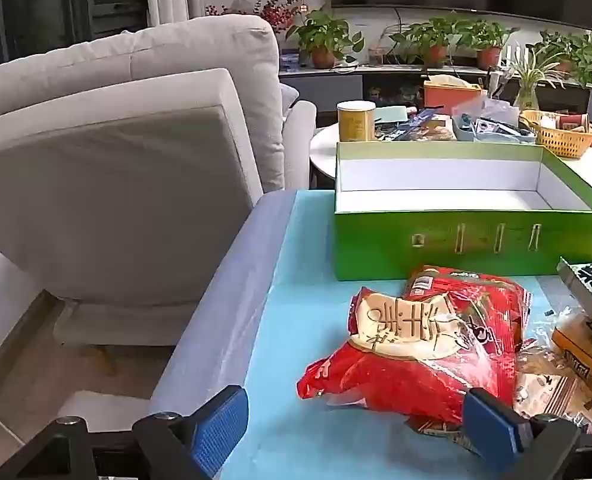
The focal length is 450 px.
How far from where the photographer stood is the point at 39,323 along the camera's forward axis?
1.201 m

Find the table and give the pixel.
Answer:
(292, 457)

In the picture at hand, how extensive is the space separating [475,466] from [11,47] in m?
1.639

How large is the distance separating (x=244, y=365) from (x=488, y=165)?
40.2cm

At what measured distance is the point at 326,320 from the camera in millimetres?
354

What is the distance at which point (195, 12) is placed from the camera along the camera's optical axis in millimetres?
2170

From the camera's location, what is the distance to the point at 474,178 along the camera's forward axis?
542mm

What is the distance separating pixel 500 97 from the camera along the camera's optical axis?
4.098 ft

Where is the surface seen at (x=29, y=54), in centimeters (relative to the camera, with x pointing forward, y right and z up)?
(129.6, -96.8, 68.5)

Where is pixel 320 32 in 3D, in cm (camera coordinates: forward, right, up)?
(220.0, 10.0, 111.1)

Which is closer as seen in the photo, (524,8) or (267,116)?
(267,116)

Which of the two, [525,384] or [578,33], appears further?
[578,33]

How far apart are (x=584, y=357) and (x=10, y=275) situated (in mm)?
1352

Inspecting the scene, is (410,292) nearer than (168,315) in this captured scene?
Yes

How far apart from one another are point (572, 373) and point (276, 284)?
0.262 m

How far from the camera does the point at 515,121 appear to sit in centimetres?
98.7

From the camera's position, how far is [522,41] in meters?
2.187

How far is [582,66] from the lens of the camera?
207.1 cm

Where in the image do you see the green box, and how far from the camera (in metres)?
[472,243], 0.369 metres
